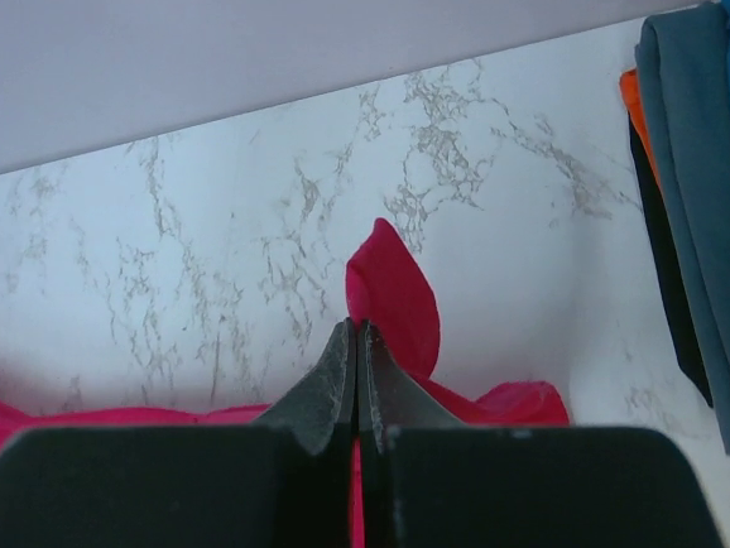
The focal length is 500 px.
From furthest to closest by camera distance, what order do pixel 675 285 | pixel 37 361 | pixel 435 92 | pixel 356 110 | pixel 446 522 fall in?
pixel 37 361 → pixel 356 110 → pixel 435 92 → pixel 675 285 → pixel 446 522

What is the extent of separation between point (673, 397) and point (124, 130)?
0.47 metres

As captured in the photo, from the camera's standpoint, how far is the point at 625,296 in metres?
0.26

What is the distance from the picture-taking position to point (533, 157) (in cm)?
29.9

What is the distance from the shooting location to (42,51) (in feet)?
1.16

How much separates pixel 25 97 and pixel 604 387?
1.599 ft

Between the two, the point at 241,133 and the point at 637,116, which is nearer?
the point at 637,116

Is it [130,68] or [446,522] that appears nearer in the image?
[446,522]

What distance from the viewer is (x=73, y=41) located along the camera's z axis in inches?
13.41

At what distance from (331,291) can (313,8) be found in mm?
179

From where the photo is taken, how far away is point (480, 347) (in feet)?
0.94

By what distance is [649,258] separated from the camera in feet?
0.85

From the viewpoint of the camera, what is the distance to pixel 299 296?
346mm

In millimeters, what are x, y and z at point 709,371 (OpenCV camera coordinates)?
(146, 42, 208)

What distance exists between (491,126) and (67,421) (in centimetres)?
40.4

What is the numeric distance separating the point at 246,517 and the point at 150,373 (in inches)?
15.56

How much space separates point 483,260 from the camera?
0.30m

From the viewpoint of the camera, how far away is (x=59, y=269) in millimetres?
467

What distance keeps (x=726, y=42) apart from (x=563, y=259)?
12.5 centimetres

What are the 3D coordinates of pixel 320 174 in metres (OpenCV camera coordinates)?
(-0.033, -0.073, 0.364)

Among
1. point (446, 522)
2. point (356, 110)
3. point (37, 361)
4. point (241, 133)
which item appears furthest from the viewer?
point (37, 361)

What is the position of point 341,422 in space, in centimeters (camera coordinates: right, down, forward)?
(-0.4, 2.4, 7.9)

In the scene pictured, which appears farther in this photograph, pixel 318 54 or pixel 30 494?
pixel 318 54
